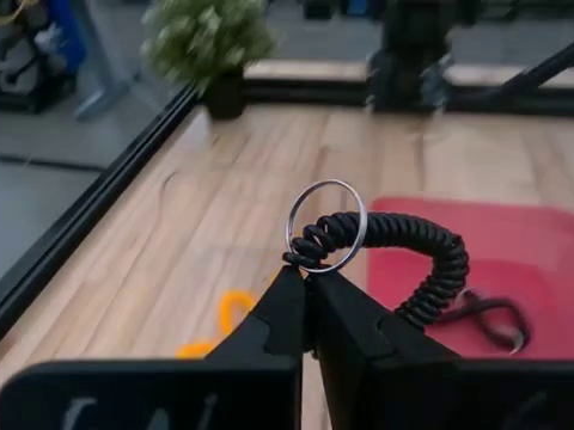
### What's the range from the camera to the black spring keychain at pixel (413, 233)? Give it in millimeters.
approx. 121 millimeters

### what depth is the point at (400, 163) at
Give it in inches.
approx. 21.5 inches

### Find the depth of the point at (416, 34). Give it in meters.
approx. 0.559 meters

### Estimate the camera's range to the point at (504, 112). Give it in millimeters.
approx. 624 millimeters

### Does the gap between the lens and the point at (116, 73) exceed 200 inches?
no

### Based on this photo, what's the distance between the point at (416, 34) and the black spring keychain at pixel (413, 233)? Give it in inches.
approx. 20.9 inches

